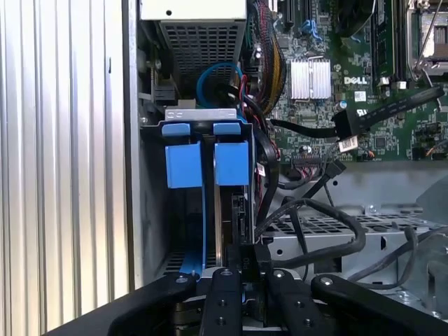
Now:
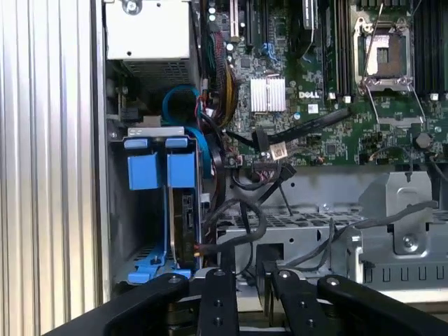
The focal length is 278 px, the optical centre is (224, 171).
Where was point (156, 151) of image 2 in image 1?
[199, 140]
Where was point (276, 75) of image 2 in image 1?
[319, 57]
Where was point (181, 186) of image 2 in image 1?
[232, 184]
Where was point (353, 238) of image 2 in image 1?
[447, 249]
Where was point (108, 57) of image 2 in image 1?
[142, 17]
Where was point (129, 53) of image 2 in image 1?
[168, 13]
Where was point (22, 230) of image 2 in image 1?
[26, 235]
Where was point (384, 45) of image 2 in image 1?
[442, 23]
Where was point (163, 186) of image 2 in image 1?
[203, 185]
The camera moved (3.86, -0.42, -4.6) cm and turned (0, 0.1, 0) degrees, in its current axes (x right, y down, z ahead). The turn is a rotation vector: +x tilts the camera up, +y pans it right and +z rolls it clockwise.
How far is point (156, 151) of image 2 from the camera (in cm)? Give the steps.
Match in image 1: (199, 140)
Lens distortion: small
Without the rotation = (199, 140) rotated by (0, -0.1, 0) degrees = (199, 140)
Parallax in x = 199 - 156 = 43 px
Pixels from centre = 199 - 224 = -25 px
Depth = (focal length * move right - pixels from centre * move ahead) / parallax = (278 * 3.86 - (-25) * (-4.6)) / 43 = (1073.08 - 115) / 43 = 958.08 / 43 = 22.3 cm
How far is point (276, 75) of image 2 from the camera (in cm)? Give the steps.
Match in image 1: (319, 57)
Lens distortion: small
Without the rotation = (319, 57) rotated by (0, -0.1, 0) degrees = (318, 57)
Parallax in x = 318 - 276 = 42 px
Pixels from centre = 318 - 224 = 94 px
Depth = (focal length * move right - pixels from centre * move ahead) / parallax = (278 * 3.86 - 94 * (-4.6)) / 42 = (1073.08 - (-432.4)) / 42 = 1505.48 / 42 = 35.8 cm
